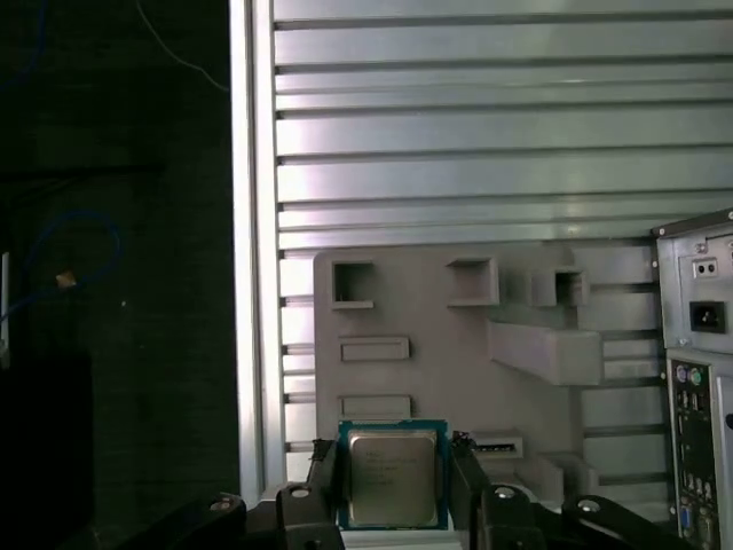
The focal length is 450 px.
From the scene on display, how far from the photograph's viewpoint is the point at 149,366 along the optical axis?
1.20 m

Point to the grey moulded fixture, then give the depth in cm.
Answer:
(458, 343), 37.1 cm

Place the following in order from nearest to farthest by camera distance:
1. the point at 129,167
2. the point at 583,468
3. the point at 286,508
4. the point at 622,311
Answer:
the point at 286,508 → the point at 583,468 → the point at 622,311 → the point at 129,167

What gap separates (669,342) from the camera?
371 mm

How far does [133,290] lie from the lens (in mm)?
1213

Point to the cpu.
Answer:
(393, 477)

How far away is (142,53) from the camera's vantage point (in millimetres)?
1248

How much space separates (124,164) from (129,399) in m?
0.64

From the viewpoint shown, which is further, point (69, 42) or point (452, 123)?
point (69, 42)

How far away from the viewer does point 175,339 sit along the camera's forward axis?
1.21 meters

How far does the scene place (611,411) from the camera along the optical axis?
377 millimetres

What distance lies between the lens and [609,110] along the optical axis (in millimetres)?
391

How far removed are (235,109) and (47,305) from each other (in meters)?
1.12

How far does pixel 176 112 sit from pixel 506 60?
3.608ft

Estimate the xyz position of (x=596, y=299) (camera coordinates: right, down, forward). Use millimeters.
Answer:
(194, 16, 382)

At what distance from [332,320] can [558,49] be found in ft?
1.01

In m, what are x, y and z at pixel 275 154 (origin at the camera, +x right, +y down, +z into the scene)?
(-0.078, -0.108, 0.385)

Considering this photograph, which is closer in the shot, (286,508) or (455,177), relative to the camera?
(286,508)

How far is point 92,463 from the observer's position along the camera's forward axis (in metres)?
1.18
